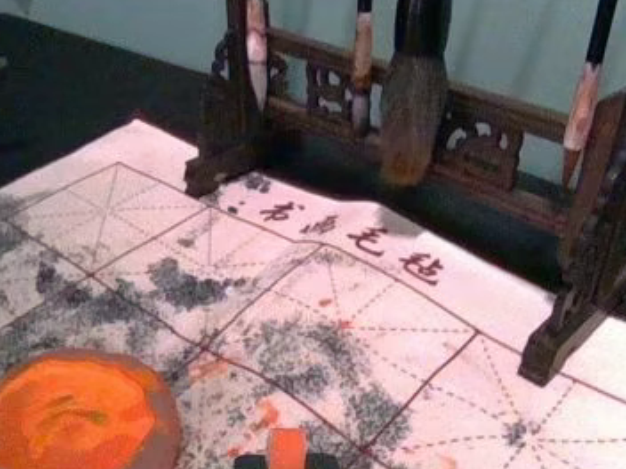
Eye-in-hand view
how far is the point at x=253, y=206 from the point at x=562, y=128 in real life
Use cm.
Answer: 20.7
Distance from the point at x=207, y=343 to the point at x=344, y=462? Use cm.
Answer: 9.9
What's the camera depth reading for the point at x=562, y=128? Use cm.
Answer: 32.2
